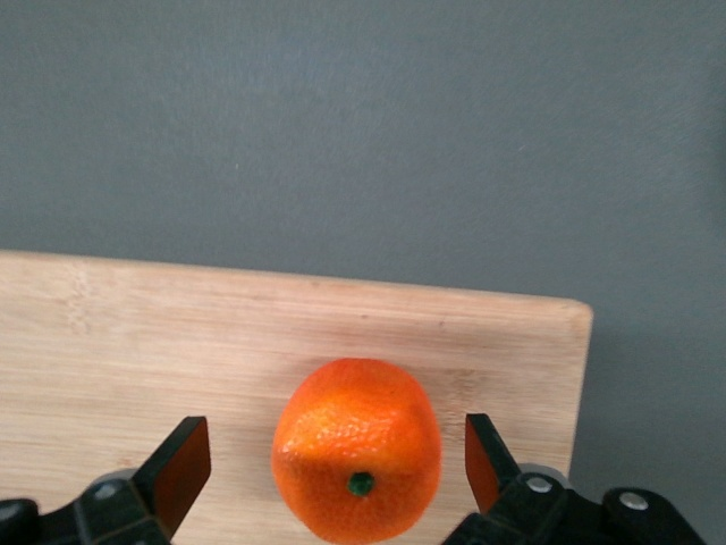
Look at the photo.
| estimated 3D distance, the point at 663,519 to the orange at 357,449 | 8.9 centimetres |
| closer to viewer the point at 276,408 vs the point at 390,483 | the point at 390,483 |
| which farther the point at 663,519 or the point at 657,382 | the point at 657,382 |
